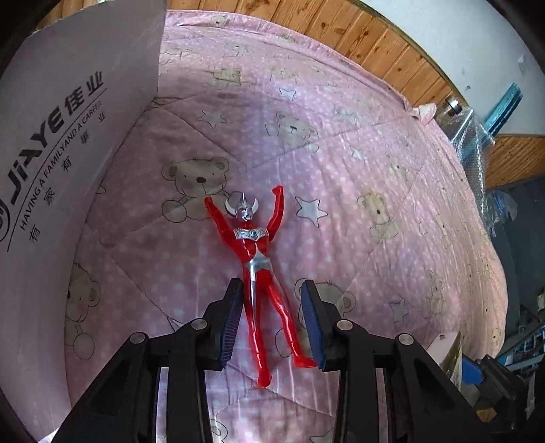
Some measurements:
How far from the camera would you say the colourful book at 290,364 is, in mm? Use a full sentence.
This image doesn't seem to have a colourful book in it.
At which pixel can you see the quilt, and how far away, in mm?
374,163, 244 millimeters
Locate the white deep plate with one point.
This image doesn't seem to have a white deep plate in it.
distance camera the point at 416,360
(in mm) Tell me briefly.
52 millimeters, roughly.
Checking: how far is the point at 261,279 from my camera right now, in mm? Tell me briefly.
Depth: 122 millimeters.
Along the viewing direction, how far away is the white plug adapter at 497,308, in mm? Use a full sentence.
I don't see the white plug adapter anywhere in the frame.
